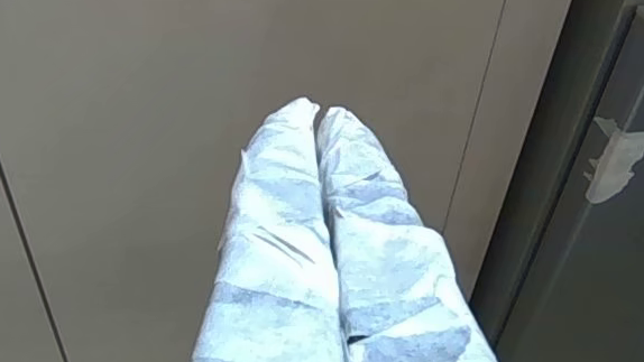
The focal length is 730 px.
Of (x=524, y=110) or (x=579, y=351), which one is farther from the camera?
(x=579, y=351)

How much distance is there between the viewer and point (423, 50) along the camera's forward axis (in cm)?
75.6

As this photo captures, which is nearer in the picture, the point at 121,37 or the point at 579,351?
the point at 121,37

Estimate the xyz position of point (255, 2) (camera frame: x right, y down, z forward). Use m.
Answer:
(-0.061, -0.160, 0.652)

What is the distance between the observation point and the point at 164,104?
0.699m

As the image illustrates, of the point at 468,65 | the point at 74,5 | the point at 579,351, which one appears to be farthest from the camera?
the point at 579,351

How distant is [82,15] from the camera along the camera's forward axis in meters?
0.609

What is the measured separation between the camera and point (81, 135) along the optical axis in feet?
2.282

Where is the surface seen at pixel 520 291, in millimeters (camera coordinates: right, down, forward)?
(273, 155, 1053)

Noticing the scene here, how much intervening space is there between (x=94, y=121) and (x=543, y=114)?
0.539 metres

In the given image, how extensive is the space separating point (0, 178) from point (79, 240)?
0.123 meters

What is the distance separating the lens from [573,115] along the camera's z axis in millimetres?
863

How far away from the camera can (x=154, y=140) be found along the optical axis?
2.381ft

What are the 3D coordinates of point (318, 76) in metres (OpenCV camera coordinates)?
(-0.006, -0.105, 0.735)

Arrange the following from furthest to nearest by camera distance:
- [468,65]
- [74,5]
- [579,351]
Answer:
[579,351] → [468,65] → [74,5]

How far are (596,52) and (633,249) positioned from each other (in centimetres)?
28.9

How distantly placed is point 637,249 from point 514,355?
0.786 feet

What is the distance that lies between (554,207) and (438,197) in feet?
0.491

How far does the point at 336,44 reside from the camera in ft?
2.339

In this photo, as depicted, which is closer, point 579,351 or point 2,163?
point 2,163

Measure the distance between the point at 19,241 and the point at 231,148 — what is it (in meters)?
0.255

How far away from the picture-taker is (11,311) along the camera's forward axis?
841mm

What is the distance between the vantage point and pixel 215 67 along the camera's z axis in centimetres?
68.7
